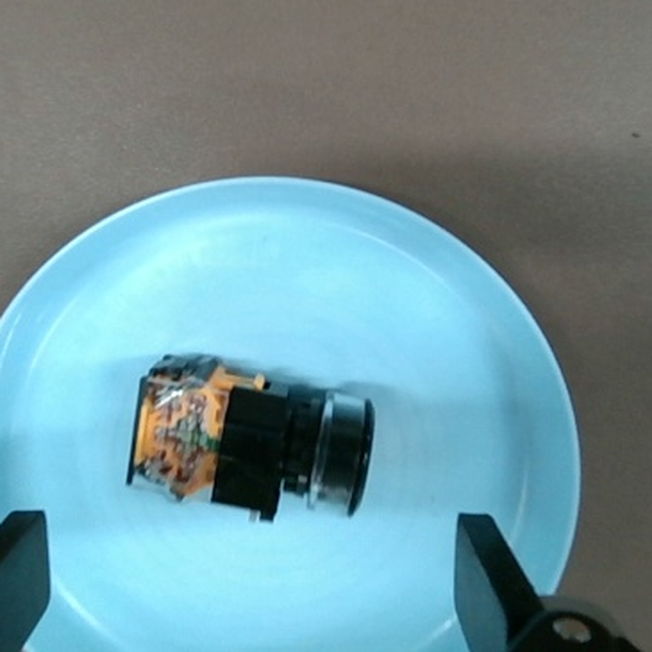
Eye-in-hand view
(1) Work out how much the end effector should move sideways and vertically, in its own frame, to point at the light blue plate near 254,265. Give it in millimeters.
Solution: 2 mm to the left, then 66 mm up.
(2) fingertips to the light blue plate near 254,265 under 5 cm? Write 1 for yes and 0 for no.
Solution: 0
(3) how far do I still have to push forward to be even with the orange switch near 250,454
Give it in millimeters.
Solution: Approx. 24 mm.
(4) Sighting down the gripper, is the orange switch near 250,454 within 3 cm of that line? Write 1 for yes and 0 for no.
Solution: 1
